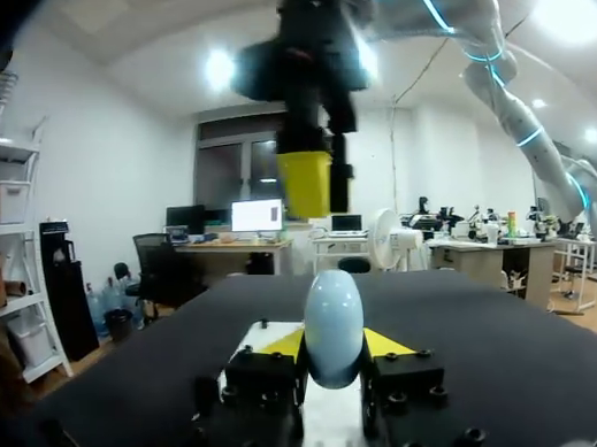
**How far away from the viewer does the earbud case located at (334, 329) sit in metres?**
0.08 meters

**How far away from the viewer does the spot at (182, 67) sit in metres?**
1.94 meters

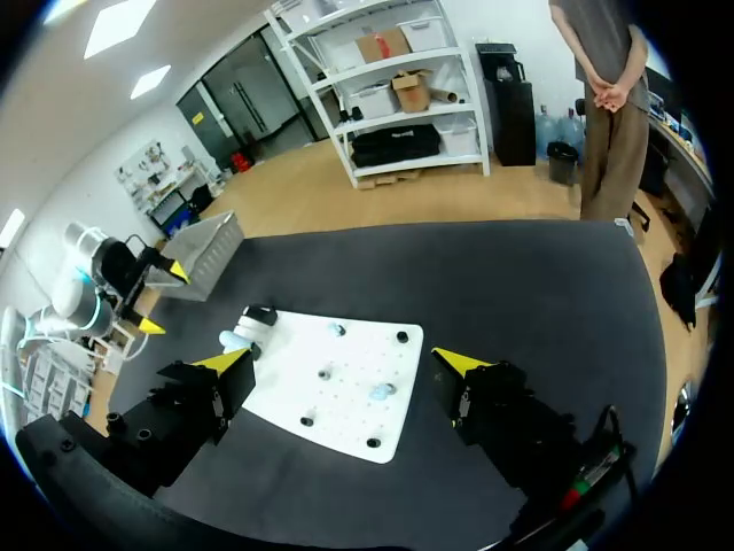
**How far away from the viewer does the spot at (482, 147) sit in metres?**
1.45 meters

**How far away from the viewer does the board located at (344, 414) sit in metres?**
0.23 meters

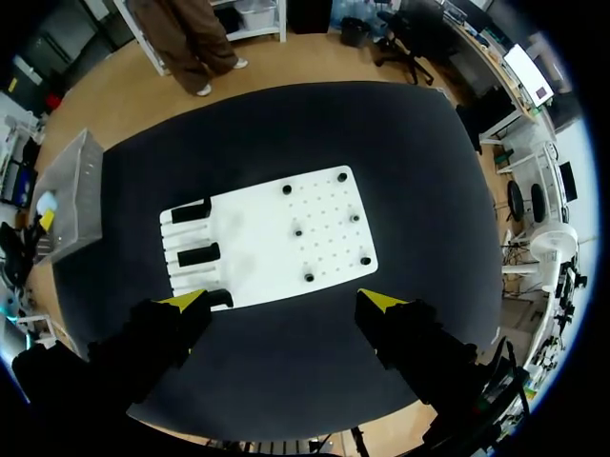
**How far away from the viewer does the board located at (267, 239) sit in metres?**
0.26 meters

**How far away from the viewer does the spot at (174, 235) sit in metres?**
0.26 meters

